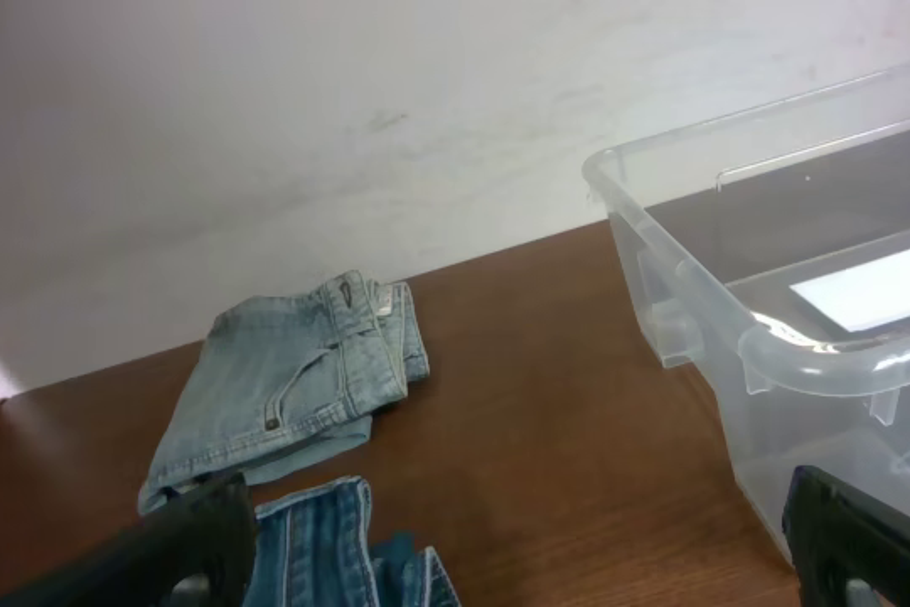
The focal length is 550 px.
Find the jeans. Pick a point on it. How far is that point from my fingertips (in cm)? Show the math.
Where the fingertips would meet: pixel (518, 498), depth: about 9.5 cm
Jeans: pixel (314, 356), depth: about 47.1 cm
Forward = object depth - fingertip depth = 47.1 - 9.5 = 37.6 cm
Right of the fingertips: about -18.0 cm
Down from the fingertips: about 1.1 cm
Distance = sqrt(forward^2 + right^2 + down^2) = sqrt(37.6^2 + (-18.0)^2 + 1.1^2) = 41.7 cm
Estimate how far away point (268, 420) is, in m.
0.381
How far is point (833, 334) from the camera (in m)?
0.363
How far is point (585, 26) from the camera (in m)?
0.542
